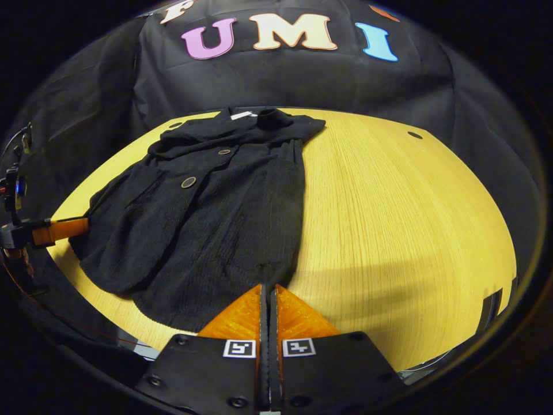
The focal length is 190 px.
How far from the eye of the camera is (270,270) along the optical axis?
14.6 cm

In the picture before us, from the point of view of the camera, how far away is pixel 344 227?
0.19m

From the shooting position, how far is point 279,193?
0.21m

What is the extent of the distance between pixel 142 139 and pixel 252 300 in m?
0.72

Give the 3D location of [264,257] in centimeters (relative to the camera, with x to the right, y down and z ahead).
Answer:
(-1.0, 4.8, 15.7)

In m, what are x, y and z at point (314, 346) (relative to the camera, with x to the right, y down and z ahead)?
(0.018, 0.064, 0.057)

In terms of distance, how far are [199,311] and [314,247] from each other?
0.12 metres

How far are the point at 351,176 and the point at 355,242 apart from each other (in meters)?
0.13

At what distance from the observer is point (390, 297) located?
0.416 ft

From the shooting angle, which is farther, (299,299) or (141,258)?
(141,258)

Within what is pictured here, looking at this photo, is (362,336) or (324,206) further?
(324,206)

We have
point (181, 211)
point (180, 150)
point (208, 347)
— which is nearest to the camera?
point (208, 347)

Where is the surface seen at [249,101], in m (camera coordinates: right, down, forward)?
(-0.116, -0.586, 0.783)

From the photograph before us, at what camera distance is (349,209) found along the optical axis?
21.0 cm

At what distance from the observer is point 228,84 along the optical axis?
28.04 inches

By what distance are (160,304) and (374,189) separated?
0.960ft

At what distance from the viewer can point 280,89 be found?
2.363 ft

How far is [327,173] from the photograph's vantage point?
0.27 metres

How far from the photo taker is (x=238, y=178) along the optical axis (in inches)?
9.27

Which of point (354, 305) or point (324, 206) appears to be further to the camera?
point (324, 206)

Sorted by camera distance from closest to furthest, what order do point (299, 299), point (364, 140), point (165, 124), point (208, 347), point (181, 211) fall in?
point (208, 347), point (299, 299), point (181, 211), point (364, 140), point (165, 124)

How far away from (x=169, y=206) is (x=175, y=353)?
7.57 inches

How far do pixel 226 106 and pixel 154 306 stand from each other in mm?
979
